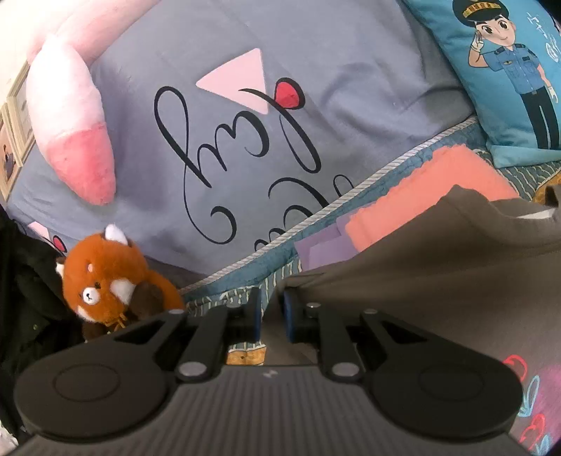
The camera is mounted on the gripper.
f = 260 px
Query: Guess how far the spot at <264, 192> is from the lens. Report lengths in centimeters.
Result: Roughly 40.2cm.
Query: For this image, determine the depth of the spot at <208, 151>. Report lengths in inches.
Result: About 15.0in from the camera.
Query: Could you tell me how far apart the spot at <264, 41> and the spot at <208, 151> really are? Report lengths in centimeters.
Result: Best guess: 18.7cm.
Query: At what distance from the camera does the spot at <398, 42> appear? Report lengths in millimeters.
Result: 275mm from the camera.
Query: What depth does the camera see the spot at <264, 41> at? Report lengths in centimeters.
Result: Roughly 30.0cm.
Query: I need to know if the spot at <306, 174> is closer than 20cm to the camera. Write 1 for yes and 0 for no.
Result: 0
